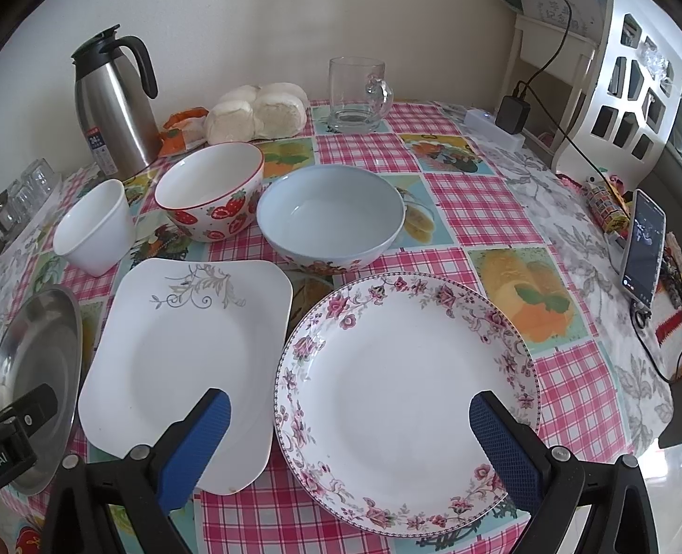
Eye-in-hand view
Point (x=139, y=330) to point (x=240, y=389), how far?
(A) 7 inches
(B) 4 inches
(B)
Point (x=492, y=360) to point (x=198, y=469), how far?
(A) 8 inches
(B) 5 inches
(A)
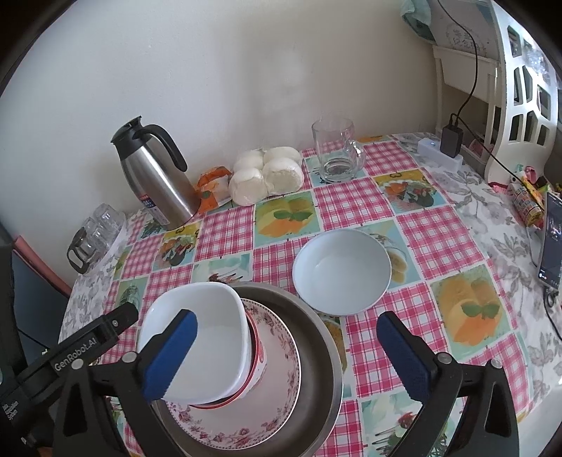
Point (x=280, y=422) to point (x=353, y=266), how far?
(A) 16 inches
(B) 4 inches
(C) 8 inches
(C)
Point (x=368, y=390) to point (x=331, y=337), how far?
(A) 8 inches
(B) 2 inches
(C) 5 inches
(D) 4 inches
(D)
